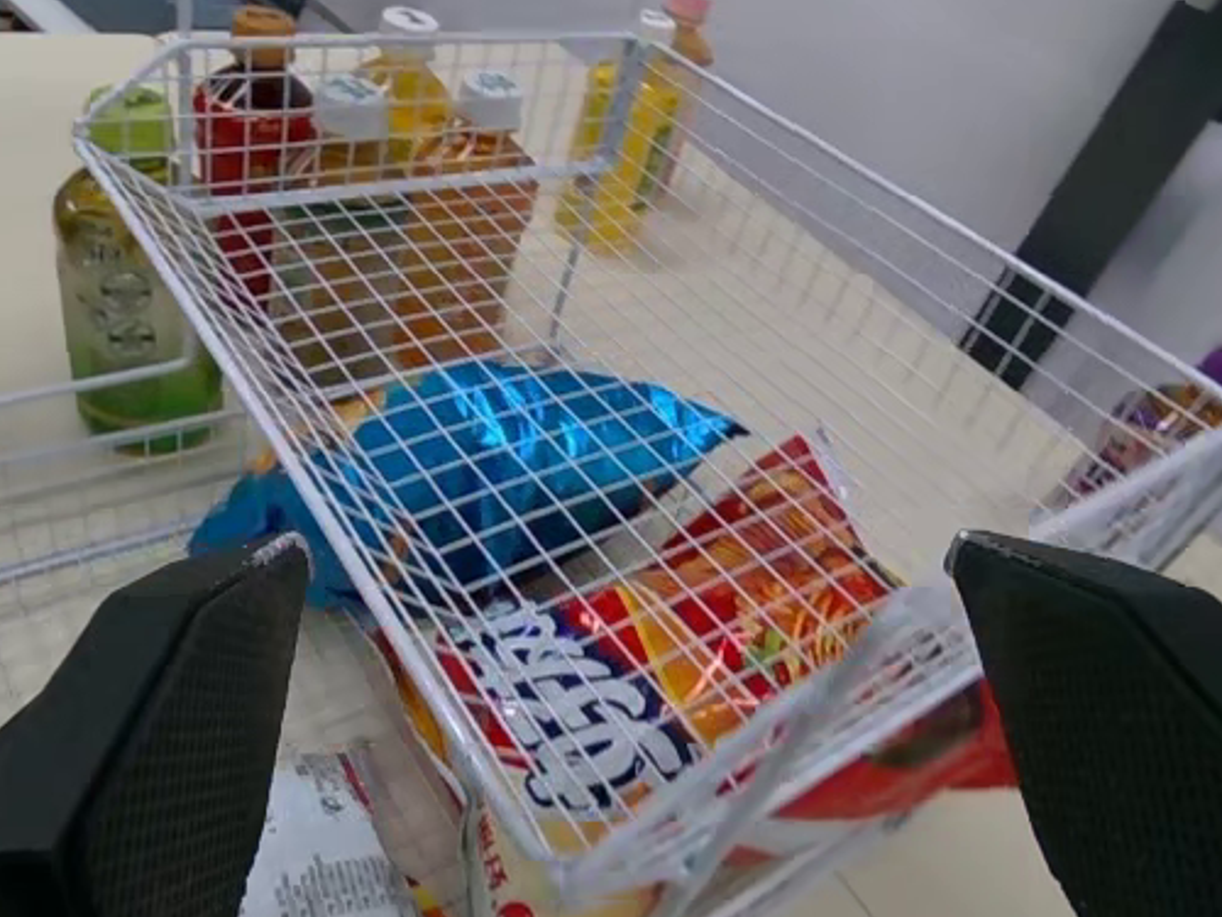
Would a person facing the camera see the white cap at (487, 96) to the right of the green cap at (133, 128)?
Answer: no
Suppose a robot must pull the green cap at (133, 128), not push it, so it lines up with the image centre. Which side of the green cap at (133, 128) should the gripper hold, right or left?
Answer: right
